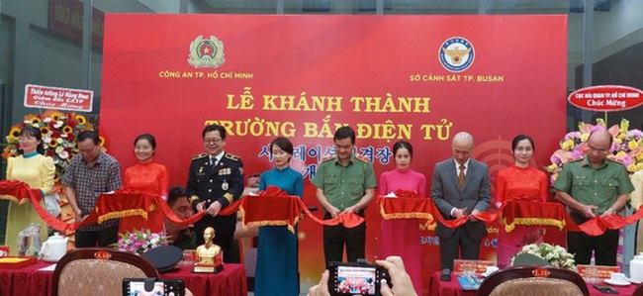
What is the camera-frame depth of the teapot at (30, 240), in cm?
343.9
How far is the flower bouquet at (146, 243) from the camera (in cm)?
320.3
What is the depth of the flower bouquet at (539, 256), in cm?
293.0
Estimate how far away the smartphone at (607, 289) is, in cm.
273.6
